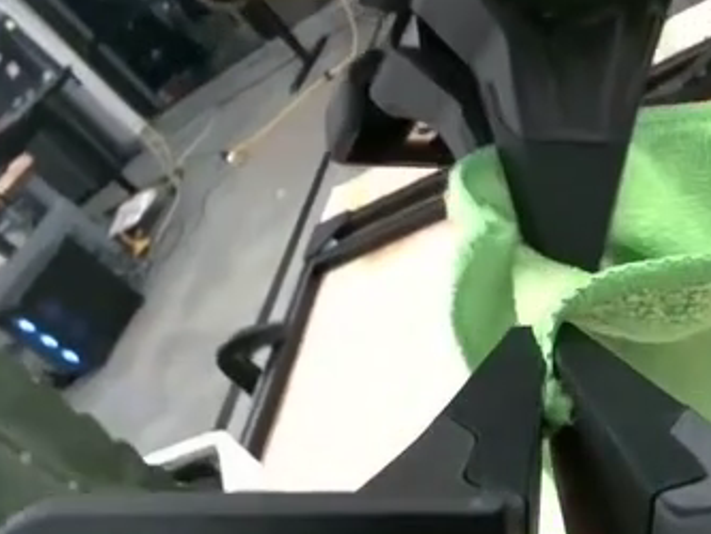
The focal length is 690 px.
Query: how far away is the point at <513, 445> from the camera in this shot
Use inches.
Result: 2.6 inches from the camera.
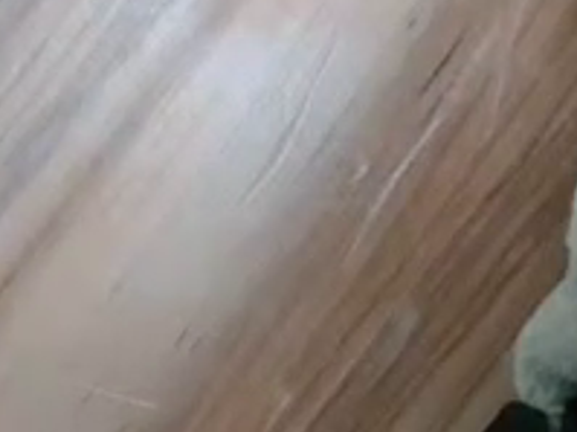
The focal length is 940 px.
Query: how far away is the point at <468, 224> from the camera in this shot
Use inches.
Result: 4.2 inches from the camera.
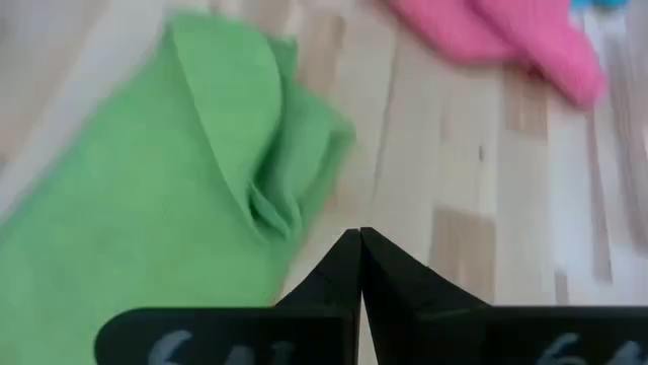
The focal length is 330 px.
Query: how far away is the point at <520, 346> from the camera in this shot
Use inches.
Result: 1.4 inches from the camera.
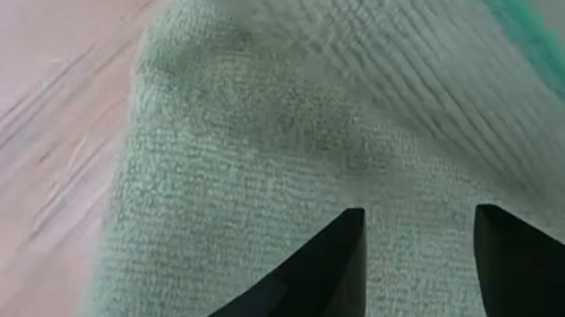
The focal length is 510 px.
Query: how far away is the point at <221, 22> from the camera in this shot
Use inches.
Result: 5.5 inches from the camera.
